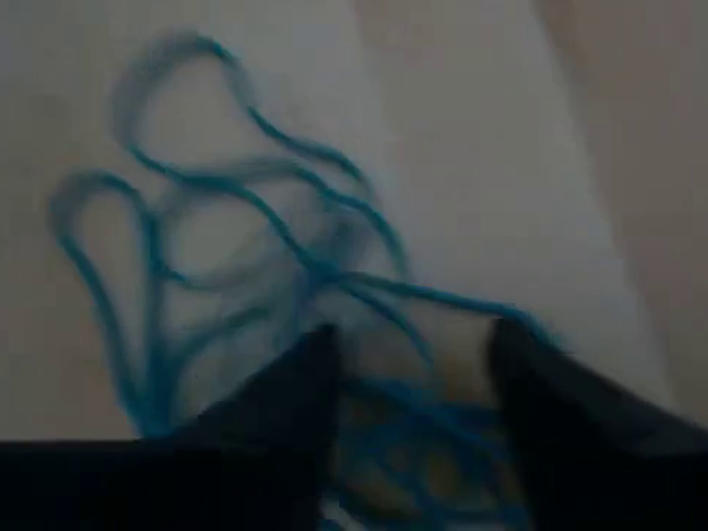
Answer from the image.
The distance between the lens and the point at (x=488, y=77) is 3.9 inches.
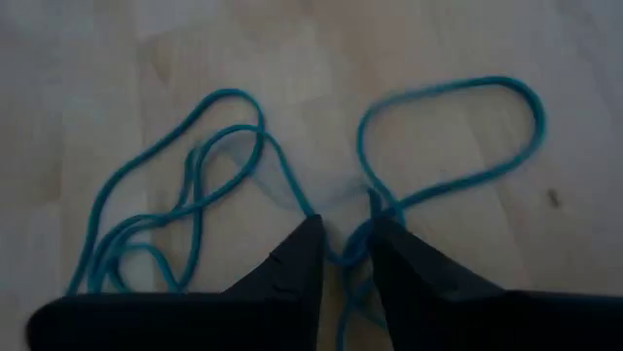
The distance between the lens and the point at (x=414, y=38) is 4.6 inches.
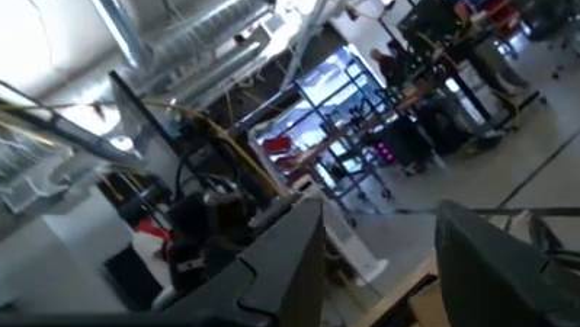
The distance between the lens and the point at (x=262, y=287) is 2.6 inches.
